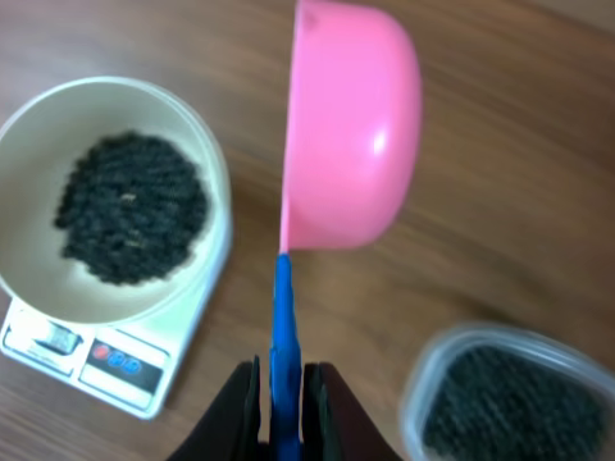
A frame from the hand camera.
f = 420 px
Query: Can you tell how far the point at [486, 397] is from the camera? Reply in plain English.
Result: Seen from the camera, the point at [486, 397] lies at a depth of 31.3 cm.
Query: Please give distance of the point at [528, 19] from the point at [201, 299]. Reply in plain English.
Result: Measured in 3D, the distance from the point at [528, 19] to the point at [201, 299] is 38.8 cm.
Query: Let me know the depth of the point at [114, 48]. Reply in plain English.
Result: The distance between the lens and the point at [114, 48] is 38.3 cm.
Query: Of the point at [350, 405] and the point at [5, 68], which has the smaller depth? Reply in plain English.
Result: Between the point at [350, 405] and the point at [5, 68], the one that comes first in depth is the point at [350, 405].
